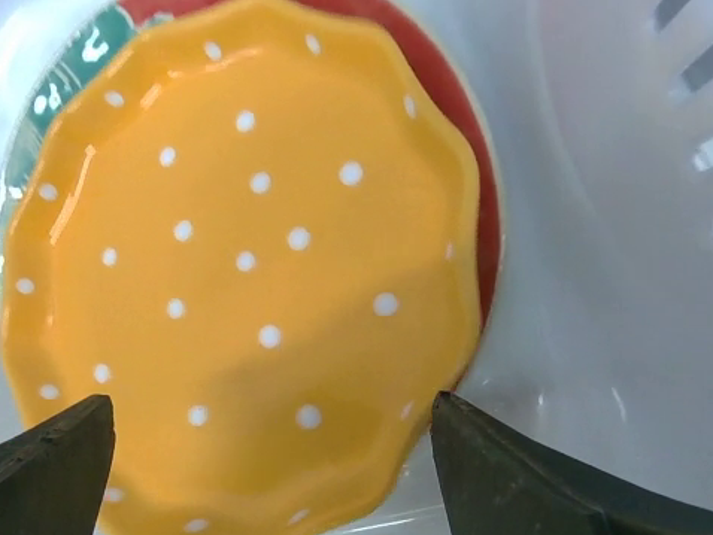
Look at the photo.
Measured along the approach axis, the fingertips are short of the yellow scalloped plate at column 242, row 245 by 7.9 cm.
The lateral shift required before the jaws line up with the yellow scalloped plate is 1.2 cm to the left.
